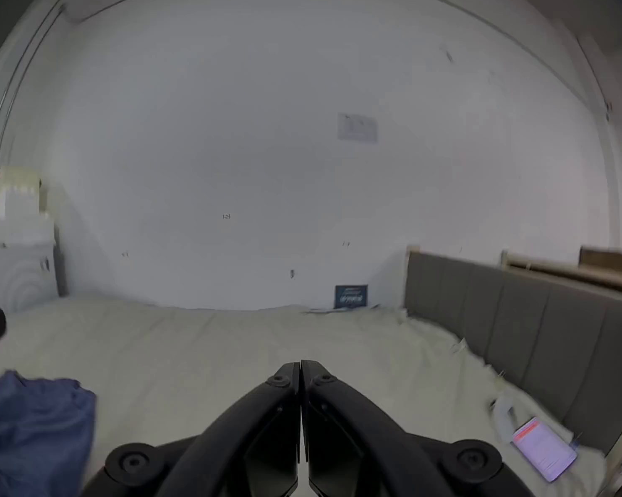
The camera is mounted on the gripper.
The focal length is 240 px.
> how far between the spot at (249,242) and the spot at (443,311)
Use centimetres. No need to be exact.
About 91 cm.
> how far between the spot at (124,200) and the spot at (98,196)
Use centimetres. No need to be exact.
About 21 cm.
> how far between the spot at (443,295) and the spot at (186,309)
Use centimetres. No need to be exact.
About 111 cm.
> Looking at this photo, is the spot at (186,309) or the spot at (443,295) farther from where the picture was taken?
The spot at (186,309).
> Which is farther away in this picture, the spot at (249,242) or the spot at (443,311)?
The spot at (249,242).
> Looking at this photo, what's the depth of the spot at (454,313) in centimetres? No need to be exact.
About 67 cm.
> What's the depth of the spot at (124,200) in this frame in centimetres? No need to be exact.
About 104 cm.
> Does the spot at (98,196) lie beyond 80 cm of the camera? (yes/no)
Yes.
